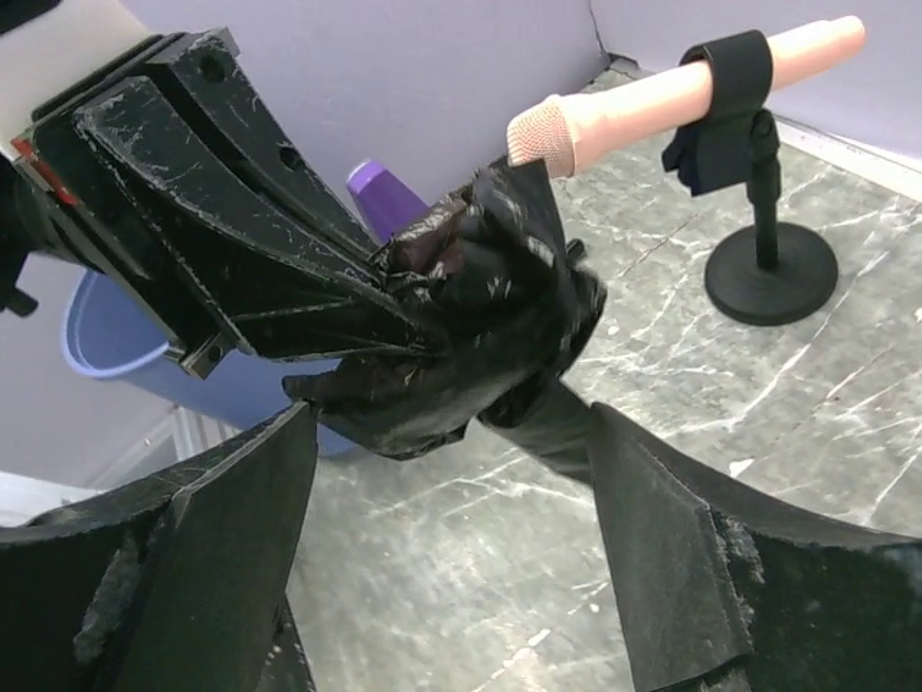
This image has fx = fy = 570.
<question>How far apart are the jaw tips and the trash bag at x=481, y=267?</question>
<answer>~47 millimetres</answer>
